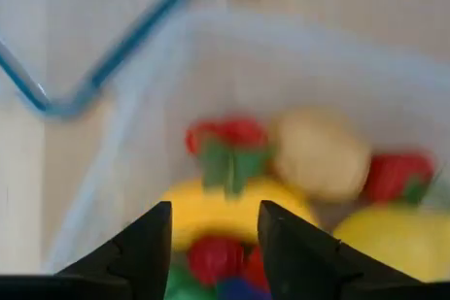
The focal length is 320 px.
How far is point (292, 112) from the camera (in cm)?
15.5
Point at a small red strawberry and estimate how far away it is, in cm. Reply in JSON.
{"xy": [402, 168], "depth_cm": 14.1}
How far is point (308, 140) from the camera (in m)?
0.14
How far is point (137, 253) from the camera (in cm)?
6.8
